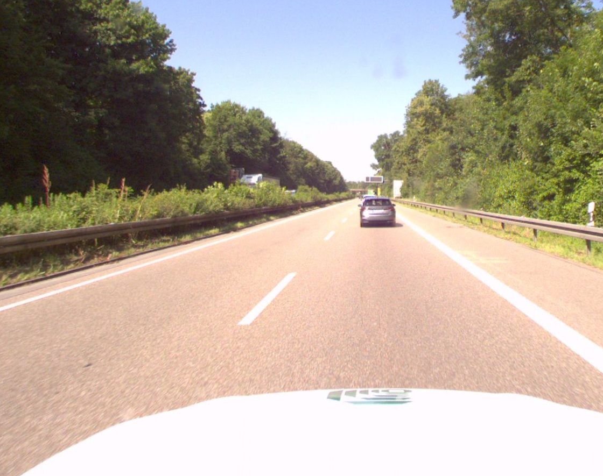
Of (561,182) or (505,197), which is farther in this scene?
(505,197)

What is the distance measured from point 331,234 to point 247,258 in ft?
26.6

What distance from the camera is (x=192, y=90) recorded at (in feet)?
246

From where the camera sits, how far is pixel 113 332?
6293 millimetres

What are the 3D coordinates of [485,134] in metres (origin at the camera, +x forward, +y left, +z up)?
(34.46, -12.89, 7.06)

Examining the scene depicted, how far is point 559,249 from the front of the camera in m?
12.7

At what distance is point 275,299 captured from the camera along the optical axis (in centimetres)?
781

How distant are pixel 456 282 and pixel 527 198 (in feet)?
49.4

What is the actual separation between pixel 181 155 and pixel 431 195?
3388 centimetres

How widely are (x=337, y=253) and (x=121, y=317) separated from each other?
24.5 ft

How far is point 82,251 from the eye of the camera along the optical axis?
13.0 metres

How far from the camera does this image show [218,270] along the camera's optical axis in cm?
1118

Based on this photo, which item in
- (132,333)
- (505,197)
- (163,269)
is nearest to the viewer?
(132,333)

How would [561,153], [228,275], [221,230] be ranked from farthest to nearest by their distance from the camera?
[221,230] > [561,153] > [228,275]

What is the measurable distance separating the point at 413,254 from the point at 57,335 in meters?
8.63

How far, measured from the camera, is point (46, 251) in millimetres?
12297

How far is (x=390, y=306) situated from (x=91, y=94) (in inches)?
1979

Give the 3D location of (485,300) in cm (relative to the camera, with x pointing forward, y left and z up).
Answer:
(720, -264, -87)

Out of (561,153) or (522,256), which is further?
(561,153)

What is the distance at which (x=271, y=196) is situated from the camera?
36366 mm

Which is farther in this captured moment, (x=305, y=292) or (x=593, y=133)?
(x=593, y=133)

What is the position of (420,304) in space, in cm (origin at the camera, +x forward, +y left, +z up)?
(708, -166, -88)

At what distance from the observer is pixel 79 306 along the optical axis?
308 inches
